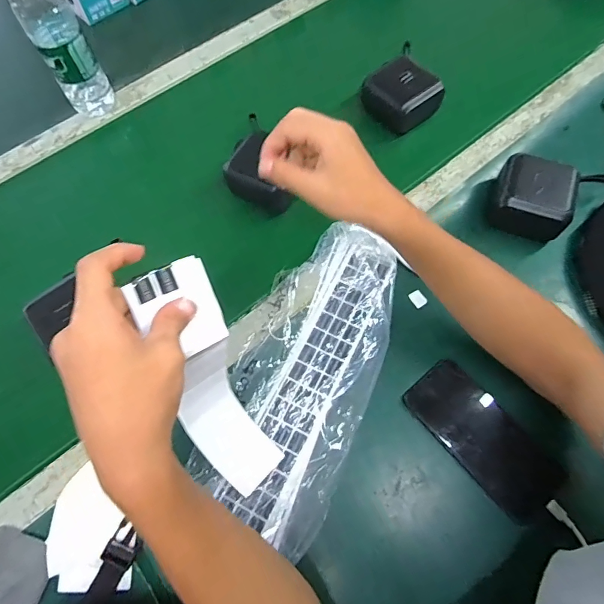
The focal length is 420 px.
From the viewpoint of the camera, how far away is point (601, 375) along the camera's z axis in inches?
13.94

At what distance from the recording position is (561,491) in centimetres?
40.3

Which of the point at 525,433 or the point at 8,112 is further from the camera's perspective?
the point at 8,112

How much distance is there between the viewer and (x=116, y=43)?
77.5cm

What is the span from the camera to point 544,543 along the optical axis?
391mm

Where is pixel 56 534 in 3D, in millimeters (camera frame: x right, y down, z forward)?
(-238, 225, 402)

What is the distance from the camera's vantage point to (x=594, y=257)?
49.4 centimetres

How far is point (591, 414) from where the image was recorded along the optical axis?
0.353 m

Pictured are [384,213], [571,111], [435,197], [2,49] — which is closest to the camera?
[384,213]

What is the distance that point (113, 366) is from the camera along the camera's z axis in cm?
23.7

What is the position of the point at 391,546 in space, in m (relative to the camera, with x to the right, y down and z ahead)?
(0.085, 0.233, 0.395)

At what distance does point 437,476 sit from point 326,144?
33.8cm

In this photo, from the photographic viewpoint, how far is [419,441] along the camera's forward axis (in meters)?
0.435

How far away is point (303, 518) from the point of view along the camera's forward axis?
39.3 centimetres

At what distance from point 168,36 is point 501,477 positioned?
3.061ft

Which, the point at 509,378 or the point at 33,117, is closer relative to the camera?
the point at 509,378

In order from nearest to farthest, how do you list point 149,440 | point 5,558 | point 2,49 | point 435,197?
point 149,440 < point 5,558 < point 435,197 < point 2,49

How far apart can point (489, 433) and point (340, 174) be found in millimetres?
304

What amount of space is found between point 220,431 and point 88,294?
0.214m

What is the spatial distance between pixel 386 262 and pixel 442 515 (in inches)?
10.79

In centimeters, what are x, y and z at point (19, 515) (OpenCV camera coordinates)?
(-28.6, 21.6, 42.0)

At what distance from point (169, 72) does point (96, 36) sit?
0.637 feet

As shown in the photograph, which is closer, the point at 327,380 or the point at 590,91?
the point at 327,380
